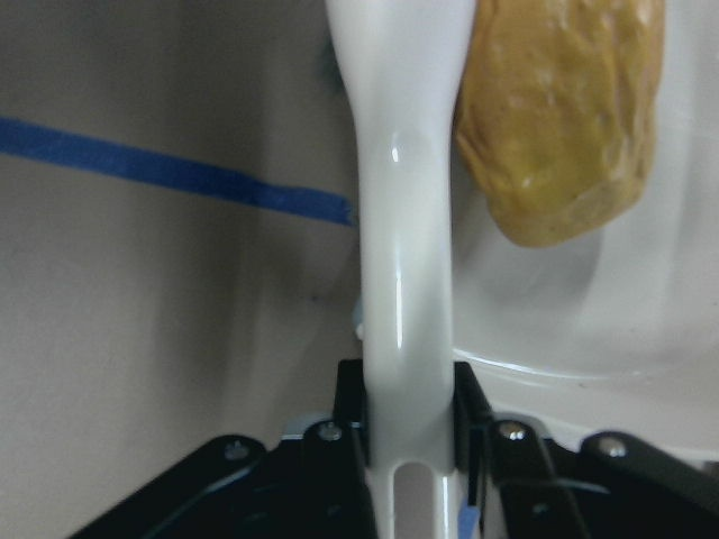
**By how much does the camera's distance to point x=133, y=302 exceed its distance to point x=634, y=460 (inches)?**
2.6 in

**By how much does the camera's distance to point x=328, y=270 exceed its distance to point x=110, y=100 (inches)?**
1.2 in

**More than 3 in between the camera and point x=258, y=67? (yes/no)**
yes

**Depth estimate for point x=155, y=393, please. [inches]**
6.8 in

**Please compute the straight-line distance between point x=328, y=270 and point x=143, y=411. [inches]**
3.0 in

**Can you tell how far point x=143, y=411 is from the camera (inches)?**
6.8 in

